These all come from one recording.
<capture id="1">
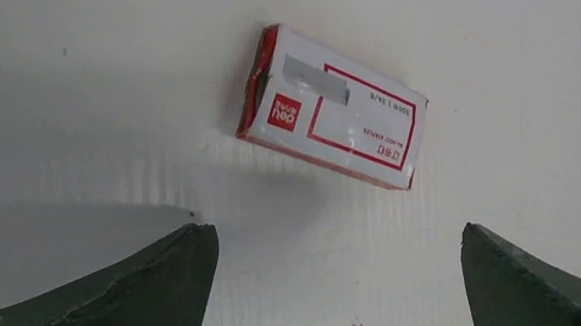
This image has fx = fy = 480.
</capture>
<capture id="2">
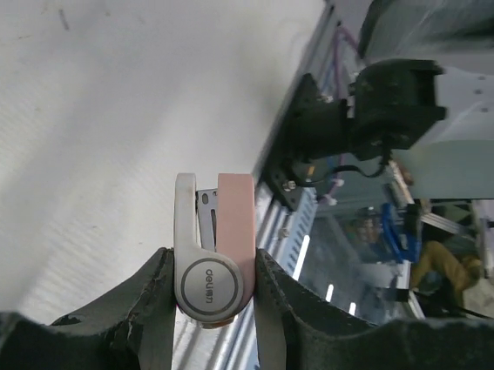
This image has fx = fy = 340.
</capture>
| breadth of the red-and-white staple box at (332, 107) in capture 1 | 3.8 cm |
